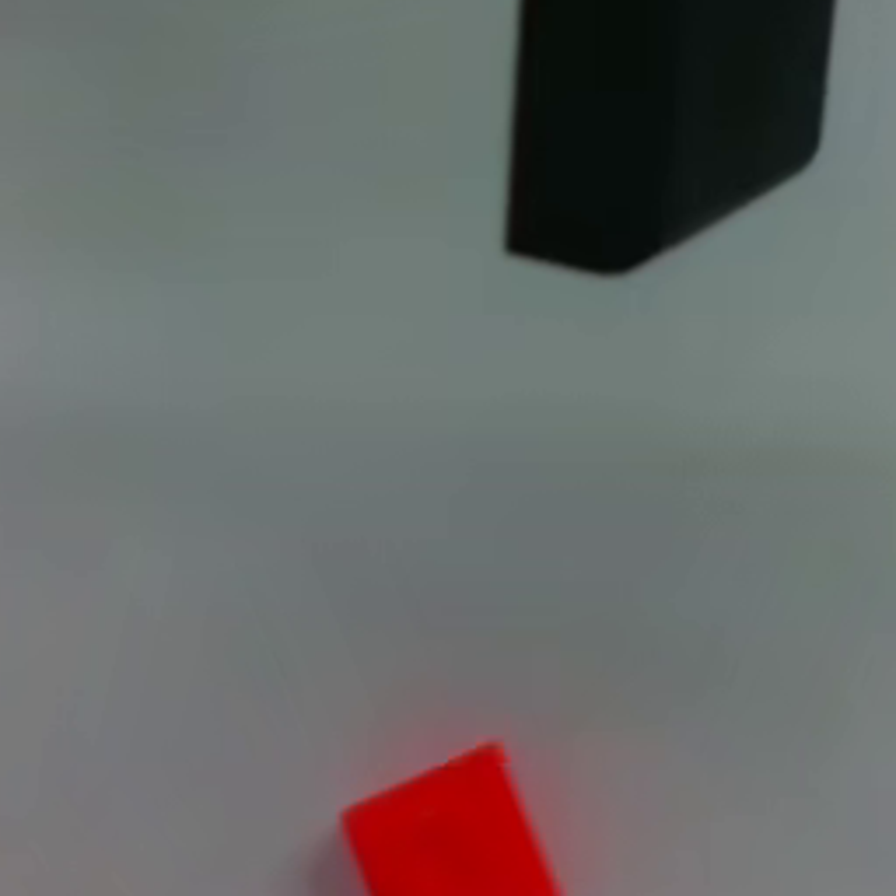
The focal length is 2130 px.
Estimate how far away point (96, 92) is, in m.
0.22
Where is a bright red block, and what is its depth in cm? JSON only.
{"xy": [442, 845], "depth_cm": 19.1}
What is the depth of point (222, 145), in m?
0.22
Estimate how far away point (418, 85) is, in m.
0.22
